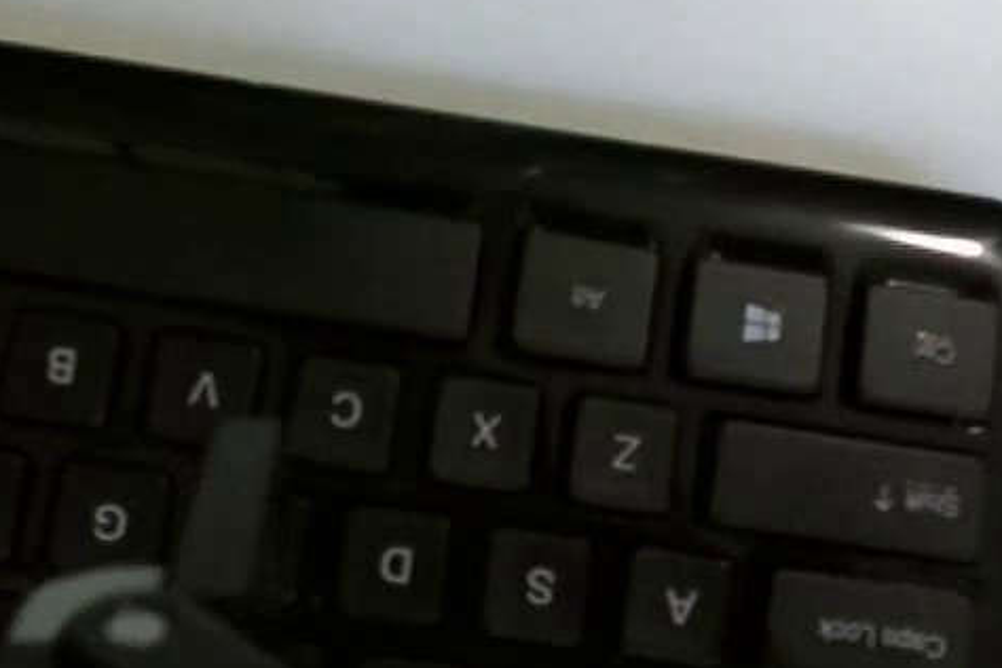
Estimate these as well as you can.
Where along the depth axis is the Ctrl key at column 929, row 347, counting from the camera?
210 millimeters.
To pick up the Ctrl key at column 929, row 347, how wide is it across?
I'd estimate 19 millimeters.
